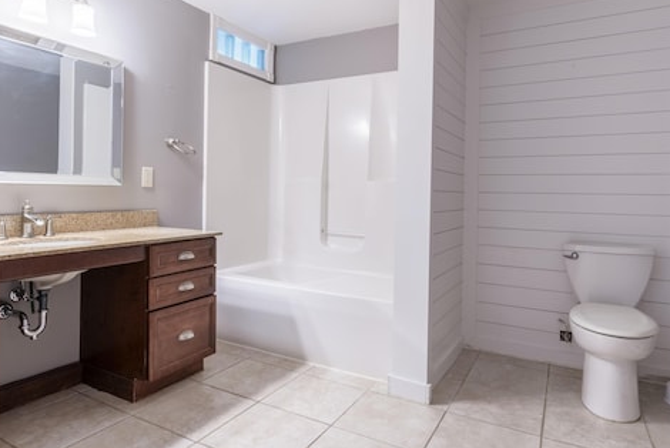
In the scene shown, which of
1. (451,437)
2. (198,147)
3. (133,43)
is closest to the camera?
(451,437)

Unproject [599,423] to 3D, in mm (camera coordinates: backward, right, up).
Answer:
(-2044, 1178, -882)

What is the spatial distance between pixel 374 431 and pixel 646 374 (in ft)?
5.52

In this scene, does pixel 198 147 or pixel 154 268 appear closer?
pixel 154 268

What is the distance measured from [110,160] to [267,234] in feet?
5.11

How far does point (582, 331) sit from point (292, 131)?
8.05 feet

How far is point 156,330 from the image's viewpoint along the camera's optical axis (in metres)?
2.06

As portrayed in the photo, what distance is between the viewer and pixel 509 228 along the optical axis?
2.82m

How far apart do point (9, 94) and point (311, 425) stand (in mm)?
2013

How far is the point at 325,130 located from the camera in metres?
3.42

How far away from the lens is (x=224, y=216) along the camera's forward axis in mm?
3158

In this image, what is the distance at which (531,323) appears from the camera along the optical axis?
110 inches

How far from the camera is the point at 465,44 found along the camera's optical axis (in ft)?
9.16

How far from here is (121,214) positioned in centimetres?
236

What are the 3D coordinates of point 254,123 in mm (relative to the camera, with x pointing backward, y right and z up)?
(-3391, -649, 810)

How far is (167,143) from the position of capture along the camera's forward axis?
2.63 meters

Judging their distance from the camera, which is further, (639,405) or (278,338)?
(278,338)

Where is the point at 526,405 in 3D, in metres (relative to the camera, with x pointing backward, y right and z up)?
(-2.19, 0.92, -0.87)

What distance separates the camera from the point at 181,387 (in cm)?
226

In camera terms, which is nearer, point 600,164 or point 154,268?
point 154,268

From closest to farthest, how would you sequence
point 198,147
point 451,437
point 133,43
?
point 451,437, point 133,43, point 198,147

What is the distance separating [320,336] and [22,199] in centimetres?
168

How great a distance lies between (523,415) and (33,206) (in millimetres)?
2493
